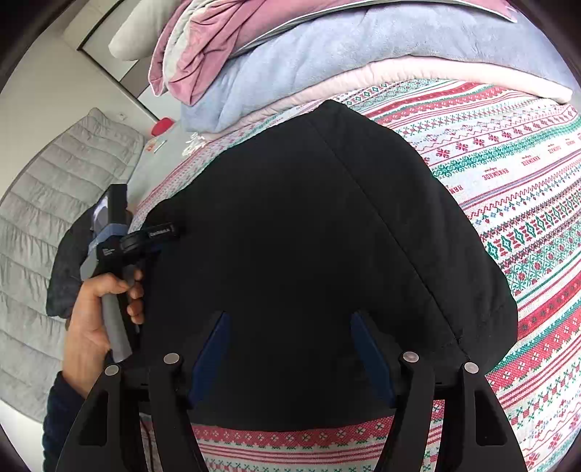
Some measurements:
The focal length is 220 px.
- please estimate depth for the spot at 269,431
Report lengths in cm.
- 15.8 cm
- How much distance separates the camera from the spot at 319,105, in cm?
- 32.0 cm
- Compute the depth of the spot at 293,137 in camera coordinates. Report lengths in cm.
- 29.7 cm
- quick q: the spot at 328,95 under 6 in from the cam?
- no
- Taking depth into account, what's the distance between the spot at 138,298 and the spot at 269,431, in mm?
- 230 mm
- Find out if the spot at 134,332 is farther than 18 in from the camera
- no
